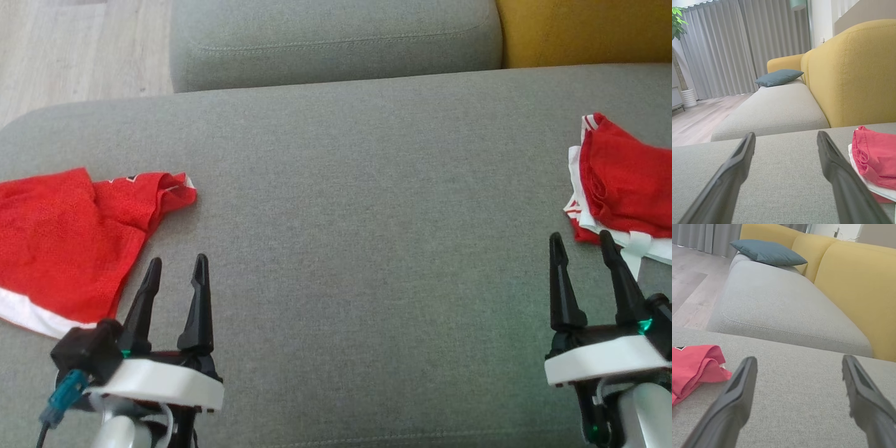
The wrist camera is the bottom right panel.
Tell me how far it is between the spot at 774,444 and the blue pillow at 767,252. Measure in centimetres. ~161.4 cm
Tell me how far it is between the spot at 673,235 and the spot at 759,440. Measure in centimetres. ~385.9 cm
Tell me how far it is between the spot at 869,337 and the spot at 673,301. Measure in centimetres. ~126.0 cm
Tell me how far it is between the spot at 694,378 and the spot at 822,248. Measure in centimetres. ~164.5 cm
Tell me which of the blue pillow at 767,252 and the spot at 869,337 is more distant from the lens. the blue pillow at 767,252
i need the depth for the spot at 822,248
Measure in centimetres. ~168.5 cm
